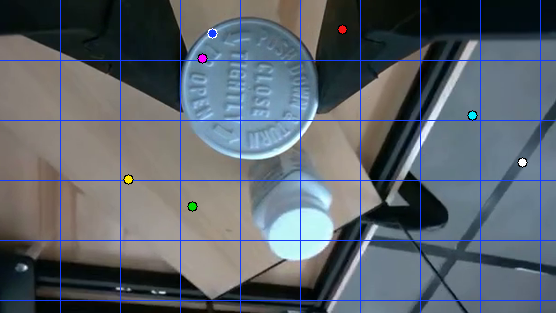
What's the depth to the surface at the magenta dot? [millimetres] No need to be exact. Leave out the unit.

90

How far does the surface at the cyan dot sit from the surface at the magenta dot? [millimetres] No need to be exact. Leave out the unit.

1525

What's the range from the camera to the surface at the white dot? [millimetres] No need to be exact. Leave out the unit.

1480

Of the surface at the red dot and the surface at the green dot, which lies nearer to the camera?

surface at the red dot

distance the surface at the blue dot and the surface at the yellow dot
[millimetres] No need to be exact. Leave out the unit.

177

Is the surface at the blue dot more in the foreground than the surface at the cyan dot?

yes

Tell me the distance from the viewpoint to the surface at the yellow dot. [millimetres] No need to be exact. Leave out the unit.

229

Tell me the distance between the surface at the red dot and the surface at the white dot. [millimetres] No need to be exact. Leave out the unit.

1845

